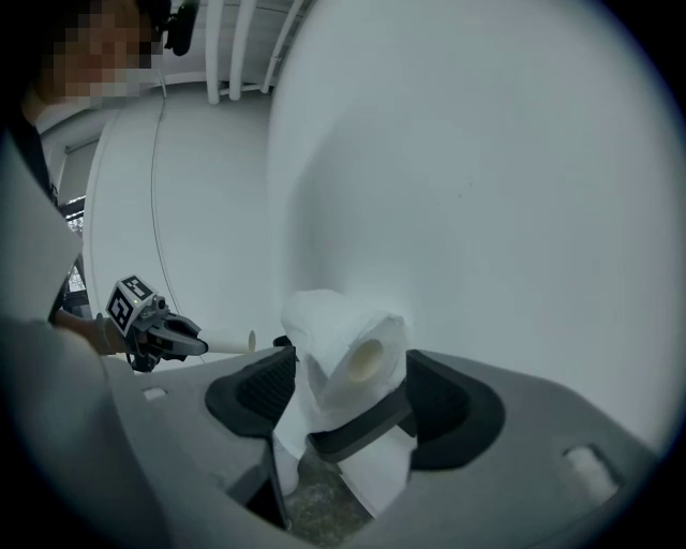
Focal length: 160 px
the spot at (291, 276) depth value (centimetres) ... 51.7
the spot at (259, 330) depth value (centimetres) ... 114.5
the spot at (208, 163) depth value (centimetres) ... 87.7
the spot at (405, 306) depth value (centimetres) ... 14.4
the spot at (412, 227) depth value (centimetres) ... 12.9
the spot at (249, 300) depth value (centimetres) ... 110.4
